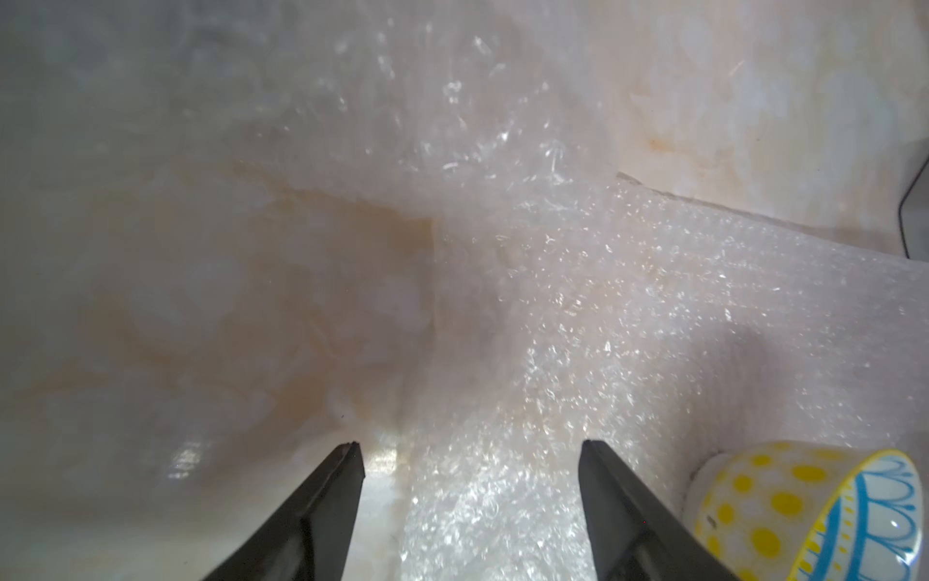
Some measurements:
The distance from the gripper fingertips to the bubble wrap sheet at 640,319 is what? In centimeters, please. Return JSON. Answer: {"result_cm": 10.5}
